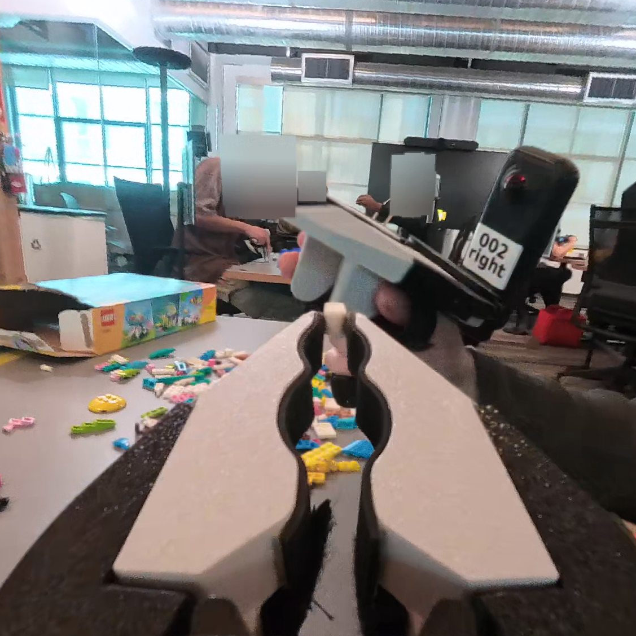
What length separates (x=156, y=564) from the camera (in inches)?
2.45

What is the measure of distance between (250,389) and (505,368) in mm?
251

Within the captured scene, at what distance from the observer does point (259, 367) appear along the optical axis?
10.6cm

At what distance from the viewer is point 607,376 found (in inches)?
106.46

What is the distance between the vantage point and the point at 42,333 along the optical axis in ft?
1.977

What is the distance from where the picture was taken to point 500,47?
5.023m

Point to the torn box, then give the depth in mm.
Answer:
(117, 317), 578 mm

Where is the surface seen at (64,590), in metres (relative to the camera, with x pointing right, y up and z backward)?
(-0.034, -0.037, -0.059)

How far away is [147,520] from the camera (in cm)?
6.9

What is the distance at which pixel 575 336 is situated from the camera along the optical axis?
12.533ft

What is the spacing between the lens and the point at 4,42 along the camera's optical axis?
16.314 ft

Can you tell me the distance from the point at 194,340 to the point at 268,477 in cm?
61.4

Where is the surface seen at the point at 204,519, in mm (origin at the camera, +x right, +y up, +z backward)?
(-18, -32, -69)

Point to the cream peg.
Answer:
(338, 324)

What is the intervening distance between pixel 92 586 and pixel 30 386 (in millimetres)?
469
